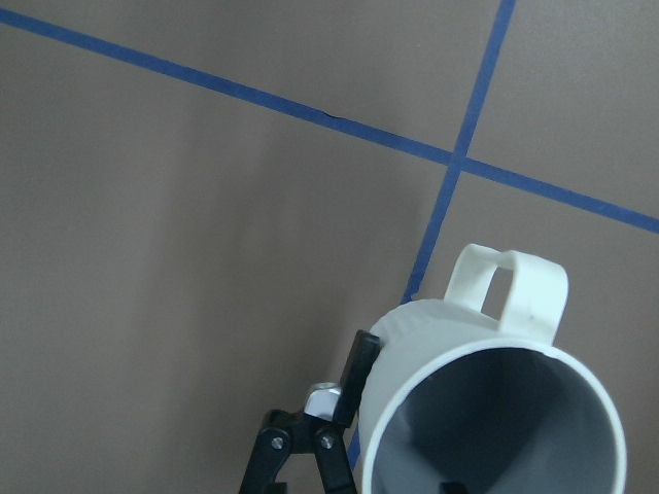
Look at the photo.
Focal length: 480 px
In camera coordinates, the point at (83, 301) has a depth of 0.37 m.
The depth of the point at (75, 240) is 0.36 m.
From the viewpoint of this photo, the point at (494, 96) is 0.34 m away.
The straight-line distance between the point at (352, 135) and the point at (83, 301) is 0.24 m.
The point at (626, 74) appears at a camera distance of 0.33 m.
